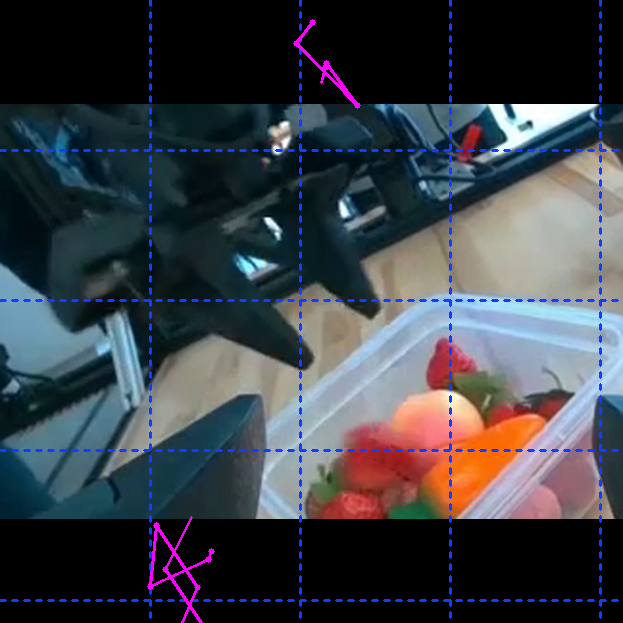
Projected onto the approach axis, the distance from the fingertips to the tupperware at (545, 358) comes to 21 cm.
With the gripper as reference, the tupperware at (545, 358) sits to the right.
